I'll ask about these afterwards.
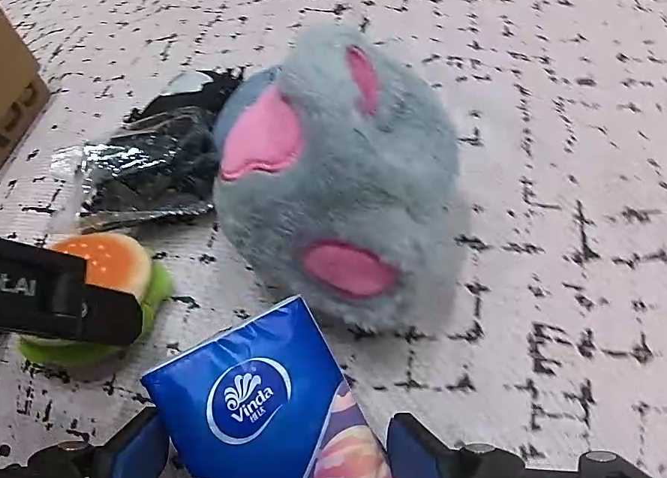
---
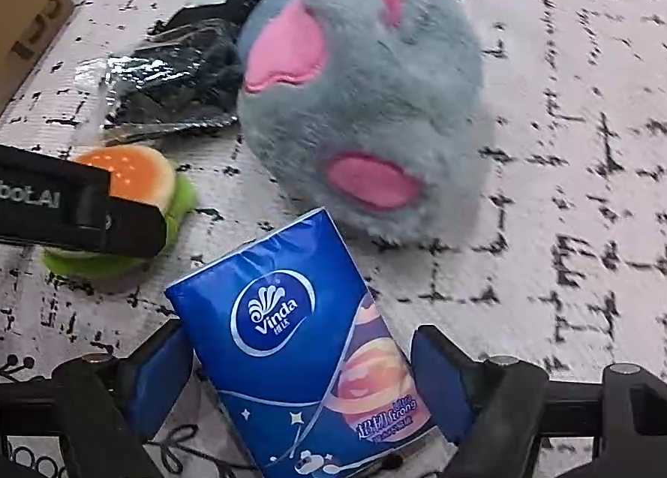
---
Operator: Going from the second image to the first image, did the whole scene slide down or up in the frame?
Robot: down
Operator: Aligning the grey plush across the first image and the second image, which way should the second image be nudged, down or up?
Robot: down
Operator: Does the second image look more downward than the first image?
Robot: yes
